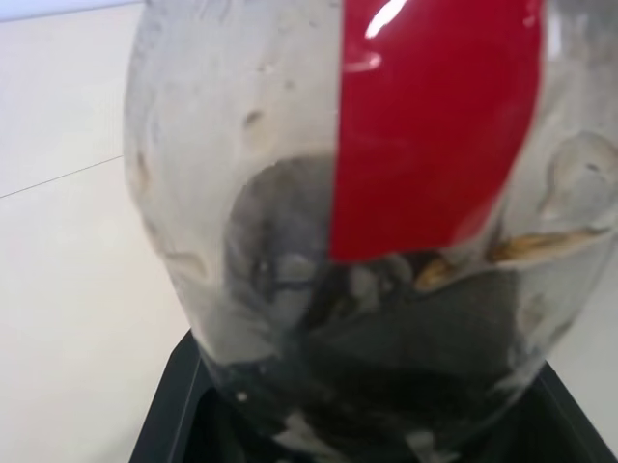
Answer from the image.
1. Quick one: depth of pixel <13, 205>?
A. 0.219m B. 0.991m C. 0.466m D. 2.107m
A
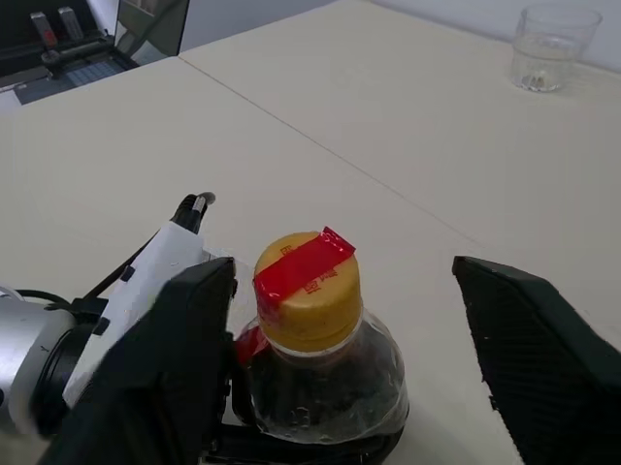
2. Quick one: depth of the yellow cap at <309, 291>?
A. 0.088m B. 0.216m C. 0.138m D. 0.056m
A
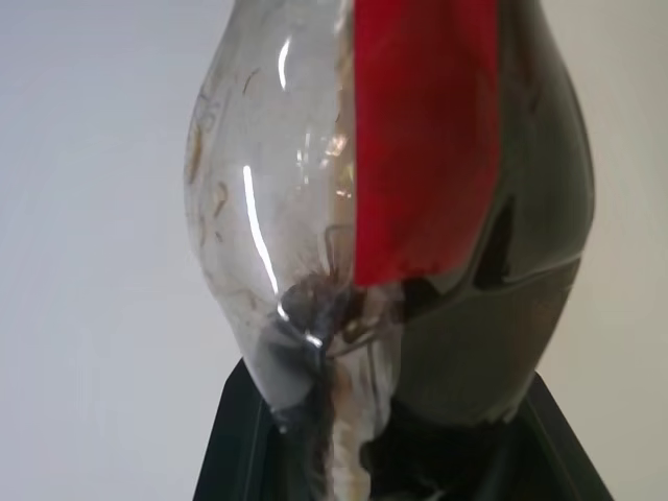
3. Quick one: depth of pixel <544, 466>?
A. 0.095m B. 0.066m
B
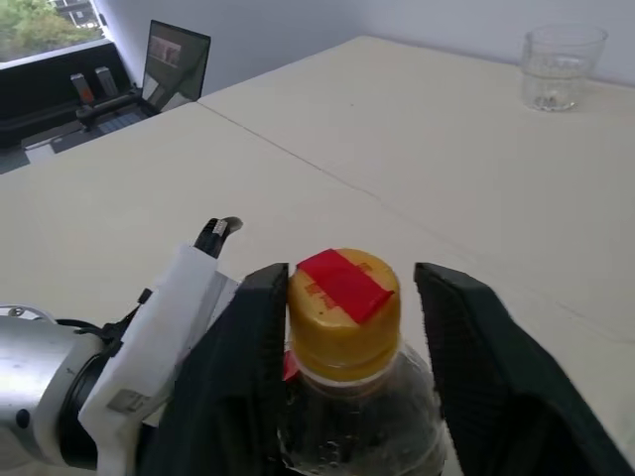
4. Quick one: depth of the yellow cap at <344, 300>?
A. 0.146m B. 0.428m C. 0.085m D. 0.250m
C
